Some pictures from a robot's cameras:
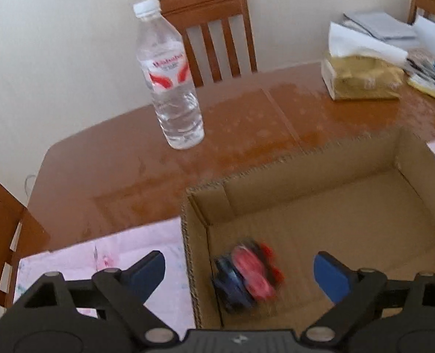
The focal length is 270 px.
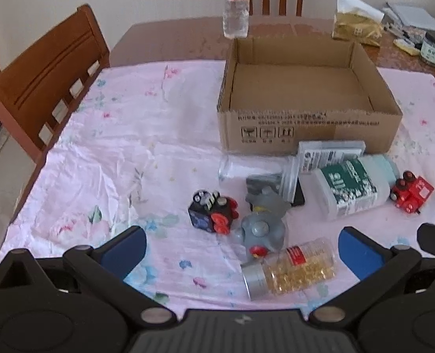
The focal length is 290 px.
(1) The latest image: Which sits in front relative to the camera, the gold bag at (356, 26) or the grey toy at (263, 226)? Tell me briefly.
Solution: The grey toy, by the look of it.
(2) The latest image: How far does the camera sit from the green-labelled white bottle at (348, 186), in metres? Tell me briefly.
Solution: About 0.318 m from the camera.
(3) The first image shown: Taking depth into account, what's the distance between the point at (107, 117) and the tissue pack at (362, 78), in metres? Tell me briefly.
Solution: Straight line: 1.118 m.
